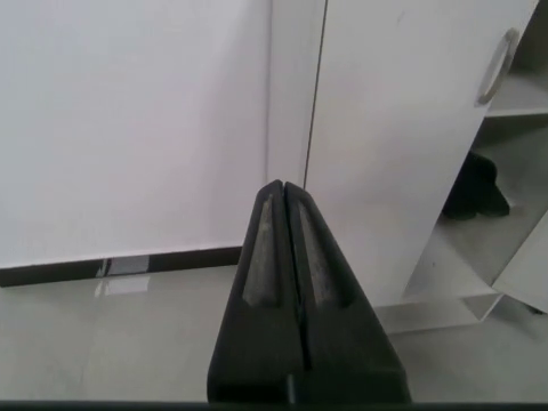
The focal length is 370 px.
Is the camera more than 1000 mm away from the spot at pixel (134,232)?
No.
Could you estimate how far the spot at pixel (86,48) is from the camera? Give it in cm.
About 52.6 cm.
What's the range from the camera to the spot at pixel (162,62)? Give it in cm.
About 55.8 cm.
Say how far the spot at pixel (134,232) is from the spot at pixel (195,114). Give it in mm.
About 307 mm.
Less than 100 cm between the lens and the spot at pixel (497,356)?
Yes.
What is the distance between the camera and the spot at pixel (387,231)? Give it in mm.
About 561 mm.
